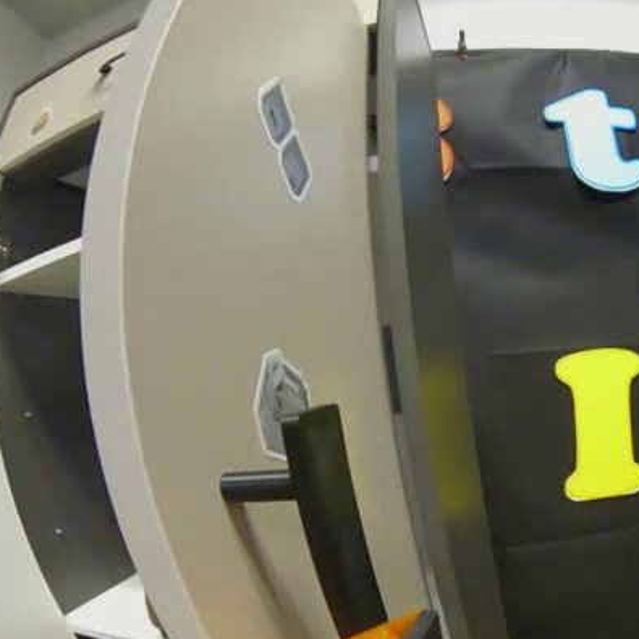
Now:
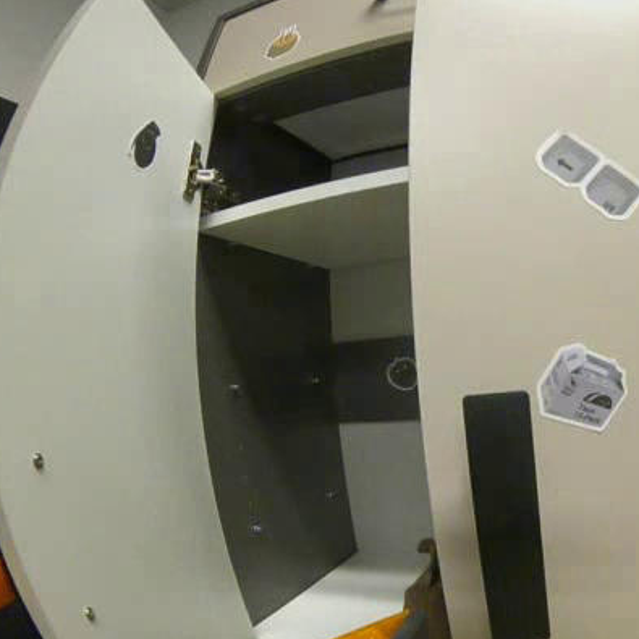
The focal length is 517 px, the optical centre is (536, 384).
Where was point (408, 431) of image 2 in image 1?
hidden
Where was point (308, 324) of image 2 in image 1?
hidden
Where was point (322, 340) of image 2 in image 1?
hidden
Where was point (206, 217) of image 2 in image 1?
out of view
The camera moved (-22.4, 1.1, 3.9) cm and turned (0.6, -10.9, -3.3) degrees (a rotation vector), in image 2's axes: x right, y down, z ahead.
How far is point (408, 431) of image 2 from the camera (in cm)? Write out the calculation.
Match in image 1: hidden, so can't triangulate
Depth ≈ 66.5 cm
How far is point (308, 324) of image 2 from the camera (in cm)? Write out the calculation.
Match in image 1: hidden, so can't triangulate
Depth ≈ 60.8 cm
